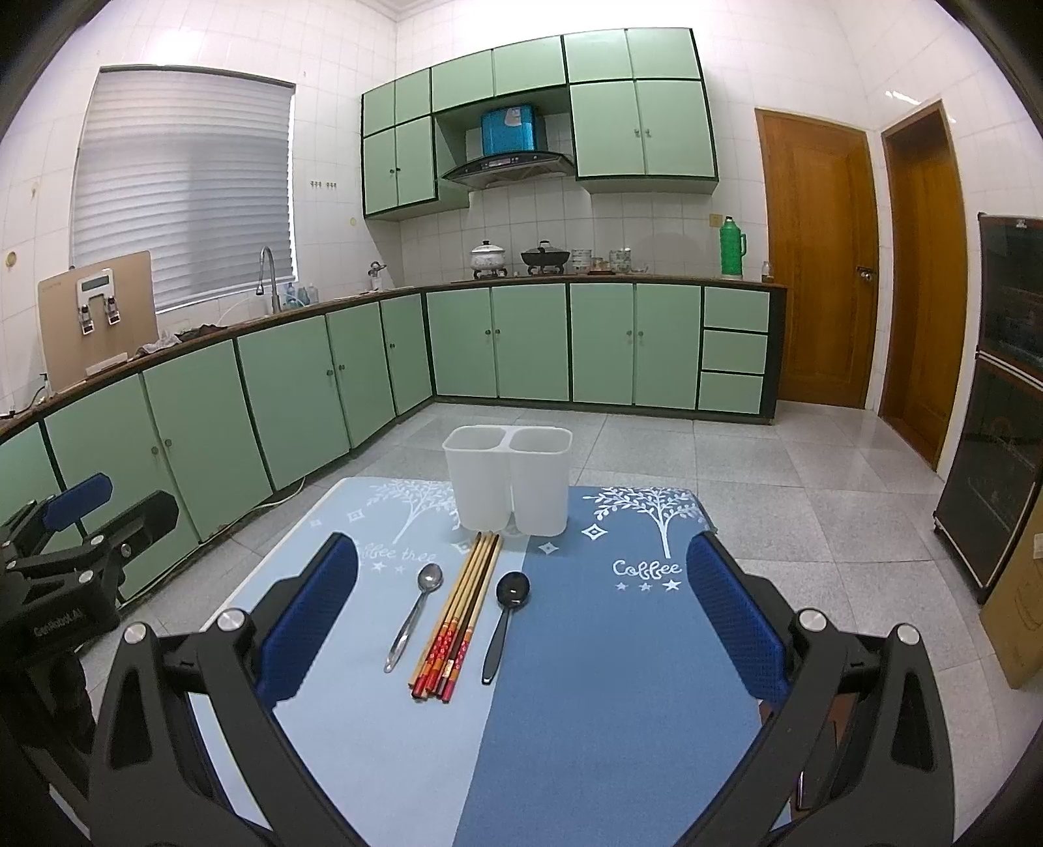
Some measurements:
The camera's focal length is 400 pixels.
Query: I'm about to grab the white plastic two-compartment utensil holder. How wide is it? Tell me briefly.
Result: Somewhere near 0.142 m.
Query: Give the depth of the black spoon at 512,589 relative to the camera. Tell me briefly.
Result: Maybe 0.389 m.
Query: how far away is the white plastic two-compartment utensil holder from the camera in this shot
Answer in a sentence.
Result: The depth is 0.461 m.
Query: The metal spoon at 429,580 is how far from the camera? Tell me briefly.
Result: 0.411 m, roughly.
